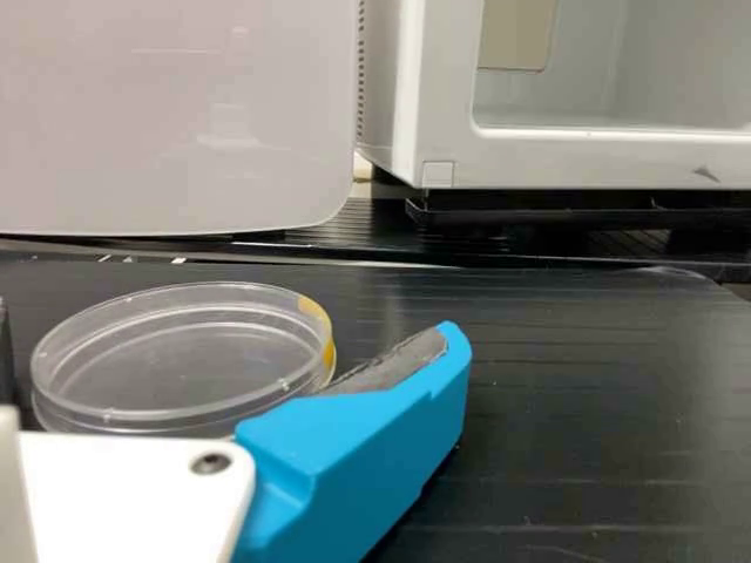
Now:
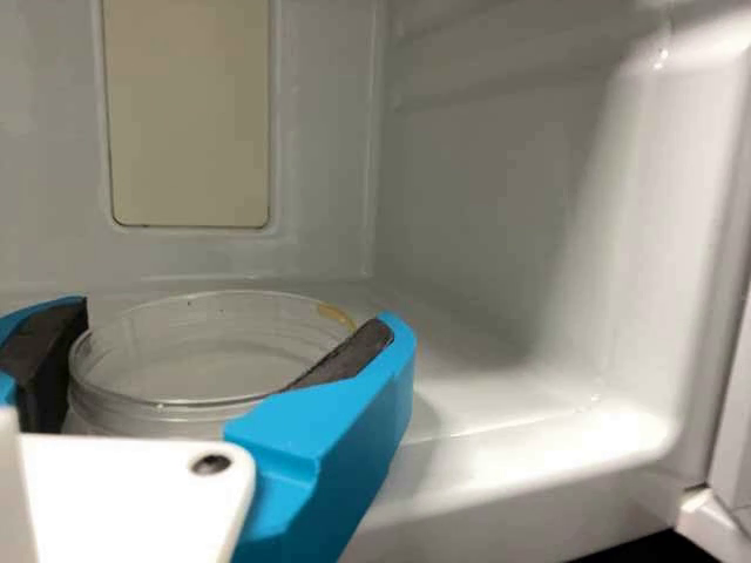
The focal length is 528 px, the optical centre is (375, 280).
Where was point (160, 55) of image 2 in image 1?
out of view
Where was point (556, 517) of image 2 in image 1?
out of view
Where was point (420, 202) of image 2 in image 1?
[670, 35]
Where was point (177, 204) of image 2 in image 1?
[497, 43]
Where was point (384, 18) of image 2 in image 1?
out of view
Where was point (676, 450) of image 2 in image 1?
out of view
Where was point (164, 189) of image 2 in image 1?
[492, 32]
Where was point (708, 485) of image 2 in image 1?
out of view
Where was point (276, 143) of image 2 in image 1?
out of view
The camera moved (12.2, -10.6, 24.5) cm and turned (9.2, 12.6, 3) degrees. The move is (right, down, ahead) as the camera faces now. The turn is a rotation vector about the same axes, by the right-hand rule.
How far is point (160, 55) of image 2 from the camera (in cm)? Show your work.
In image 1: out of view, so can't triangulate
Depth ≈ 32.9 cm
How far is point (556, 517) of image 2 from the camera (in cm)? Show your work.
In image 1: out of view, so can't triangulate
Depth ≈ 16.7 cm
